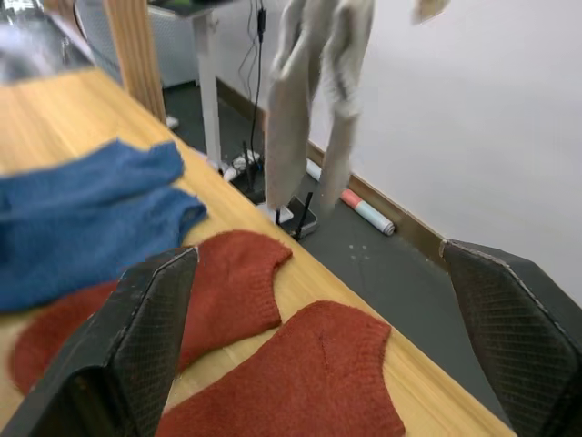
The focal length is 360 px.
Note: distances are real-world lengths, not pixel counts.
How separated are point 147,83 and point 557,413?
0.531 metres

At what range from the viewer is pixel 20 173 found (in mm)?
333

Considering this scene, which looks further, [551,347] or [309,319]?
[309,319]

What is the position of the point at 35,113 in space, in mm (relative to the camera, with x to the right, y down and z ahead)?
(-305, -121, 419)

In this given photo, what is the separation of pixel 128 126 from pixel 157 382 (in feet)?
1.336

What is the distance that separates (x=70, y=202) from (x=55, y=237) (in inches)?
1.80

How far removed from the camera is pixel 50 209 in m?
0.295

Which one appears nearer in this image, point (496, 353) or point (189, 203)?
point (496, 353)

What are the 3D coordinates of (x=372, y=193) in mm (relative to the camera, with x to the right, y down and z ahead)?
(289, -77, 1265)

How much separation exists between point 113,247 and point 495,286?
268 millimetres

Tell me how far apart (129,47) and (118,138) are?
0.460ft

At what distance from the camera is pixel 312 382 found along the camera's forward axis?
0.209m

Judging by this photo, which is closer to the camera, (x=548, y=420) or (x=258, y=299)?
(x=548, y=420)

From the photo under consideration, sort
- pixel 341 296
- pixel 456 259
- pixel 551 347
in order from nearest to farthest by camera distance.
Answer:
pixel 551 347, pixel 456 259, pixel 341 296

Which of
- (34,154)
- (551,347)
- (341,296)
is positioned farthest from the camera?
(34,154)

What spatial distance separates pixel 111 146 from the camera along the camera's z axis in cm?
38.0

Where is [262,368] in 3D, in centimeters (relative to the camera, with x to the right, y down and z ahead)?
(-1.7, 9.3, 21.6)

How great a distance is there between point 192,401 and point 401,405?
0.120m

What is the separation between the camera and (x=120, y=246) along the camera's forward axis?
27.5 cm

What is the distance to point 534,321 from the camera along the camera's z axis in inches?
2.55

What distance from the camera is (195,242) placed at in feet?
0.969

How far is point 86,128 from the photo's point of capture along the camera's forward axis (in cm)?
40.7

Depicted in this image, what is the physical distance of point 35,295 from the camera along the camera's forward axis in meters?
0.238
